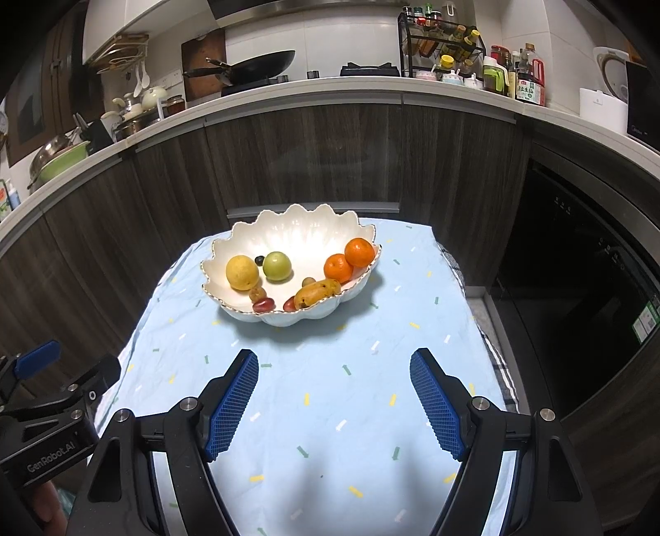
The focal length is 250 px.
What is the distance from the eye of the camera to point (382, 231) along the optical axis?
1.692 ft

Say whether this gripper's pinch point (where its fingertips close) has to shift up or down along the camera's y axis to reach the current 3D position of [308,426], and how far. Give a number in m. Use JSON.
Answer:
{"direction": "down", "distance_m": 0.116}

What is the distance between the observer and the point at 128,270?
2.409 feet

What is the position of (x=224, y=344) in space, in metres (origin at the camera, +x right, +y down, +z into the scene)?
(-0.156, 0.085, 0.331)

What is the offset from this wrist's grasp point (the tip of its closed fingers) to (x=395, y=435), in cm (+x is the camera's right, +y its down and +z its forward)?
(6.3, 12.0, 9.7)

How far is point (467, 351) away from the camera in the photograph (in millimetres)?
286

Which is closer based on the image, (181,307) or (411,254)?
(181,307)

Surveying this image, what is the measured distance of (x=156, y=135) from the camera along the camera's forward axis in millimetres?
604

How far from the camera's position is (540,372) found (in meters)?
0.508

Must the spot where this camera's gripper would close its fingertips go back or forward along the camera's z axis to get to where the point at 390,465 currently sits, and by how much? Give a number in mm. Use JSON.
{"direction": "forward", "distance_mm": 71}

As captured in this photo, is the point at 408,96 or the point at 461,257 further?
the point at 461,257

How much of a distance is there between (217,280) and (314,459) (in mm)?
297

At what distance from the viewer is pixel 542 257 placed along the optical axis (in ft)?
1.759

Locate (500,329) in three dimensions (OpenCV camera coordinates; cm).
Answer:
(61.3, 16.4, 78.6)

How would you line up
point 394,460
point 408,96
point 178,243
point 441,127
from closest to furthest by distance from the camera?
point 394,460
point 408,96
point 441,127
point 178,243

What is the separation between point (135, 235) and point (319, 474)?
1018 millimetres

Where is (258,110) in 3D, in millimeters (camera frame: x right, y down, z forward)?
(-213, -492, 575)

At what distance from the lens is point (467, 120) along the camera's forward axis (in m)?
0.528

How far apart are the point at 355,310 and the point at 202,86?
1.365 meters

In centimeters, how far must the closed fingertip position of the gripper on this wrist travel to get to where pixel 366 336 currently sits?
20.7

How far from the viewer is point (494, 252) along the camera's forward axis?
78.7 centimetres

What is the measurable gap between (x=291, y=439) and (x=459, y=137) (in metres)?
0.781

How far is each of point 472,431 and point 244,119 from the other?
0.807 m

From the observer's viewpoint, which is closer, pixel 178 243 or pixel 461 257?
pixel 461 257

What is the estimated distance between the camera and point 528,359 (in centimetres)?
58.0

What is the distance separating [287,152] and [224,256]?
1.374 ft

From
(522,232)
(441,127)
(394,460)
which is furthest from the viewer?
(522,232)
